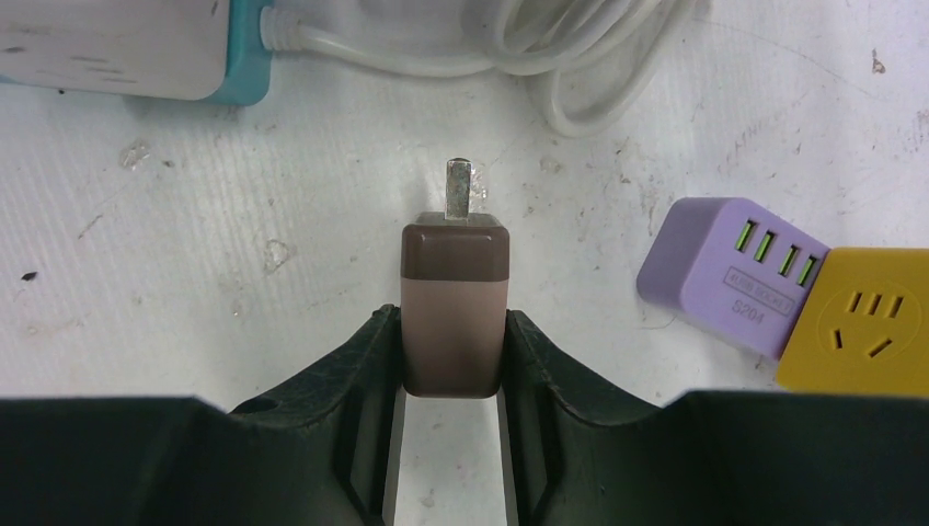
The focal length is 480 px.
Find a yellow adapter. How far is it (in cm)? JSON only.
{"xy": [856, 353], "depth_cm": 15.5}
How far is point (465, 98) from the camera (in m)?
0.183
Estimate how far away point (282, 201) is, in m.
0.176
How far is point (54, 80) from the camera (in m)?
0.112
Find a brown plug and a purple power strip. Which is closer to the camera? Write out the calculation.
Brown plug: at (456, 241), depth ~ 11.3 cm
Purple power strip: at (733, 262), depth ~ 17.5 cm
Depths: 11.3 < 17.5
Closer to the camera: brown plug
